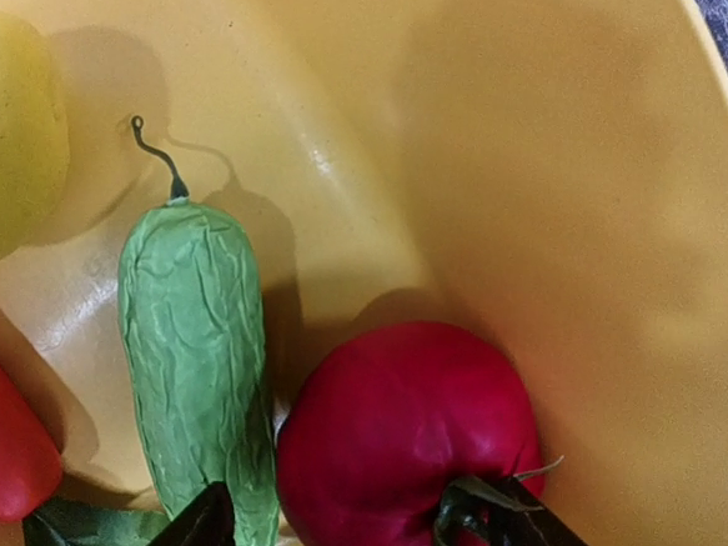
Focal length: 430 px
Quick one: depth of the point at <141, 310>? Measure in mm. Roughly is fine. 94mm
Checking: how far is the point at <305, 539> from my camera right now? Measure in mm. Roughly is fine. 95mm
Depth to the point at <310, 464>, please. Measure in mm. Roughly is fine. 93mm
If you measured straight from the point at <305, 539> to the point at <360, 79> with a ruler, what would you get? Measure in mm. Roughly is fine. 119mm
What's the depth to the point at <360, 79>? Measure in mm. Roughly is fine. 102mm
Distance between the point at <141, 310> and the point at <472, 415> please
Measure in mm. Roughly is fine. 81mm
Estimate how far from the lens the point at <472, 415> is. Measure in mm. Roughly is fine. 90mm
need distance the point at <664, 497> to the point at <310, 464>
Measure in mm. Roughly is fine. 82mm
